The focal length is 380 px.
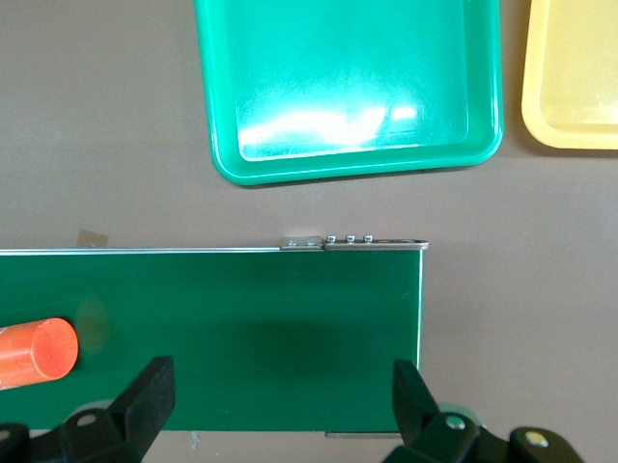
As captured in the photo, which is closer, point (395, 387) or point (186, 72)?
point (395, 387)

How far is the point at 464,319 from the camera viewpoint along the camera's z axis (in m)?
0.360

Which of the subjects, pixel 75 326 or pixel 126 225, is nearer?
pixel 75 326

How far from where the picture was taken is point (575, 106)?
33.1 cm

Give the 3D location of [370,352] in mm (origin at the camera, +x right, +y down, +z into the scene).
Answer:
(47, 95, 296)

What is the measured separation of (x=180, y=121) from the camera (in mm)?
346

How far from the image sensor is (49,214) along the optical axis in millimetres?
360

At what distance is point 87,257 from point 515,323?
38.5cm

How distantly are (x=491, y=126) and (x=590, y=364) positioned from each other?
0.829 feet

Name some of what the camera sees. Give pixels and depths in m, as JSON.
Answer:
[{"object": "brown table", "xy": [97, 117], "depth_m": 0.348}, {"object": "dark-green conveyor belt", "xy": [241, 328], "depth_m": 0.295}]

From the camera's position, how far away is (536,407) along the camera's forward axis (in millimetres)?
369

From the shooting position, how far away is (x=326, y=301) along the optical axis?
29.1cm

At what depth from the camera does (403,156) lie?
13.03 inches

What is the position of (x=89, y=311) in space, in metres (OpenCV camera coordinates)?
(-0.177, 0.062, 0.295)

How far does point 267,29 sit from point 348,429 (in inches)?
13.86

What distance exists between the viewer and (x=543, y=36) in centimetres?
30.3

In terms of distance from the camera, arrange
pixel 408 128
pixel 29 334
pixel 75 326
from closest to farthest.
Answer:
pixel 29 334 → pixel 75 326 → pixel 408 128

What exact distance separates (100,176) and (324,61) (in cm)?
23.7
